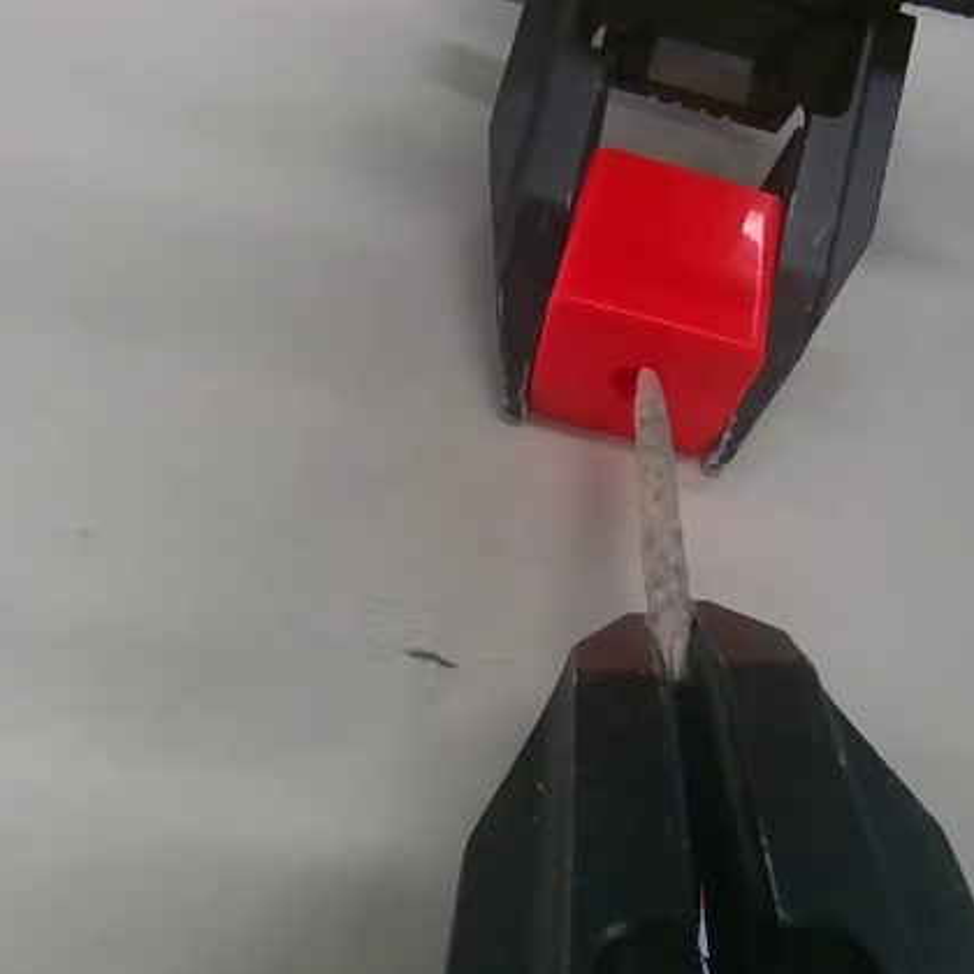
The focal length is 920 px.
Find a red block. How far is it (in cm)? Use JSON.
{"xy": [664, 284], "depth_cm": 12.6}
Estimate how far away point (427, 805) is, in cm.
11.2
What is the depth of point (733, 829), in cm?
6.5
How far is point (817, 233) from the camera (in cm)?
13.5
